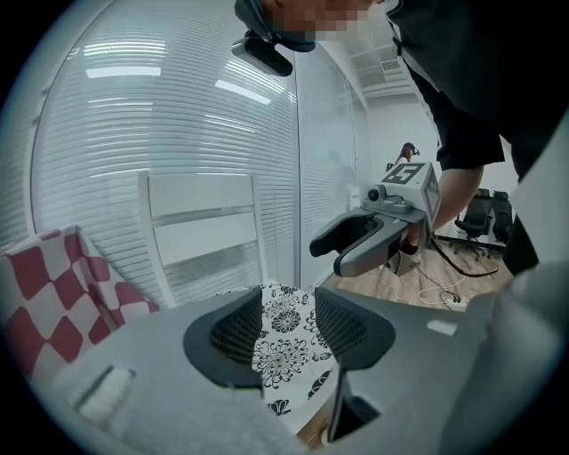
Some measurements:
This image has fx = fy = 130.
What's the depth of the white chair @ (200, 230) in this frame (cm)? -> Approximately 34.8cm.
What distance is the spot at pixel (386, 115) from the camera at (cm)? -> Approximately 174.3cm.
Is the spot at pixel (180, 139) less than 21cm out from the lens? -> No.
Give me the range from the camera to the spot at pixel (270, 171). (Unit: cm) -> Approximately 60.7cm.
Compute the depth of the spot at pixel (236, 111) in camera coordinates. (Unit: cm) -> Approximately 42.9cm.
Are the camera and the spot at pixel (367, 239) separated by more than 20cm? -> No.
